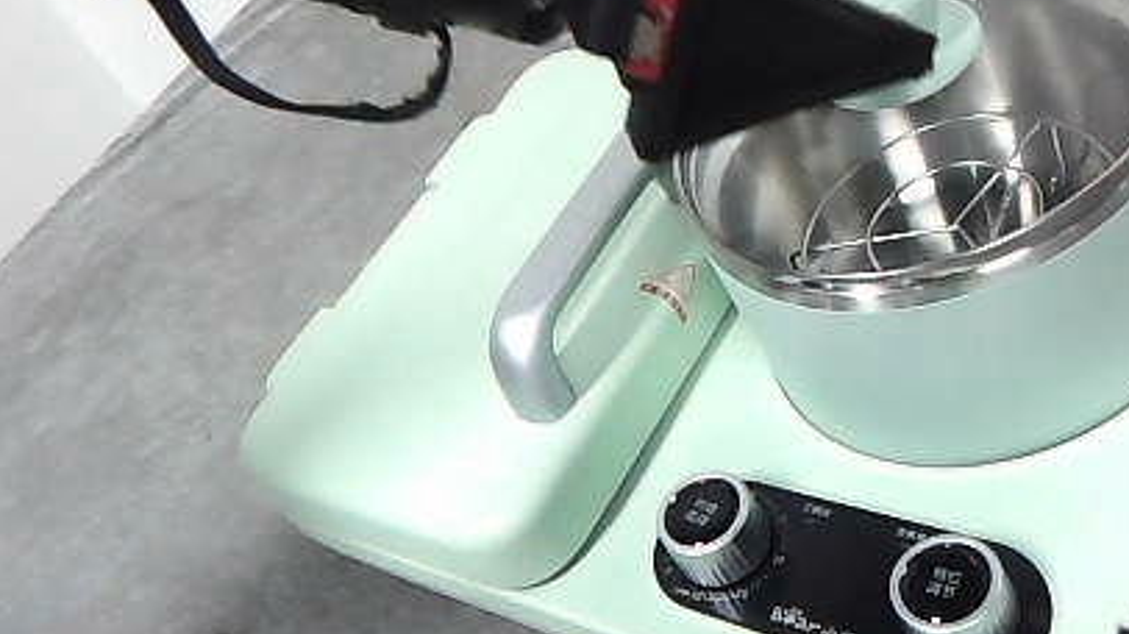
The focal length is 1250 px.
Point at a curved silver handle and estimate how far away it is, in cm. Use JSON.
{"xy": [524, 335], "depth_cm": 42.6}
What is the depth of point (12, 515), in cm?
68.9
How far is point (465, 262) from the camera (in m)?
0.522
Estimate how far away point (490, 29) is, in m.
0.330
